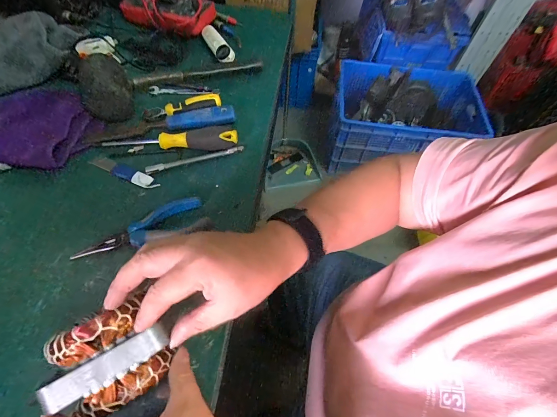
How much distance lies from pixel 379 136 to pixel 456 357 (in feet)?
3.80

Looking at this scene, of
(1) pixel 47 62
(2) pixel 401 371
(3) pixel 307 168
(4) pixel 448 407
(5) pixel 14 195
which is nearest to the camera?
(4) pixel 448 407

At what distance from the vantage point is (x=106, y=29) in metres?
0.59

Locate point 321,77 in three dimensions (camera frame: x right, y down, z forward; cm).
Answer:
(25.9, -79.4, 172.2)

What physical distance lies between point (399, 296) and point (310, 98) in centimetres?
144.5

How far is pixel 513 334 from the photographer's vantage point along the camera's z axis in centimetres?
17.8

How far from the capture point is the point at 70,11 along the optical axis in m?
0.55

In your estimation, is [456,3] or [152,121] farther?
[456,3]

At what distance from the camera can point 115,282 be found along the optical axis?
0.21 meters

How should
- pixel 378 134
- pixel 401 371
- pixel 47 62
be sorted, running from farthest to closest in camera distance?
pixel 378 134, pixel 47 62, pixel 401 371

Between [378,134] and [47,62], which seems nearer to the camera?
[47,62]

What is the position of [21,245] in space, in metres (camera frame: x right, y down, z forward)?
(-0.316, 0.046, 0.350)

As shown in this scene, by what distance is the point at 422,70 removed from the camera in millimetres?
1391

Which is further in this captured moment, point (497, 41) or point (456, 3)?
point (456, 3)

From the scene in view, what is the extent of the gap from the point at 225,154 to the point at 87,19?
459mm

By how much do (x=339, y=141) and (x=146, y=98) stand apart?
941 millimetres

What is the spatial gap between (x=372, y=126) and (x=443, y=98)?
1.889 ft

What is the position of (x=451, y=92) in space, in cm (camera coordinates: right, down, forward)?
(88.7, -59.2, 145.3)

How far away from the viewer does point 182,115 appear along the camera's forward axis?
0.45 meters

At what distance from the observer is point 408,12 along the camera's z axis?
1.30 metres

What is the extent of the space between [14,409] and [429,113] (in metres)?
1.76

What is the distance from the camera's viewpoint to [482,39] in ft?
4.20

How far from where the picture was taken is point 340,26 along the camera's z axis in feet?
5.83
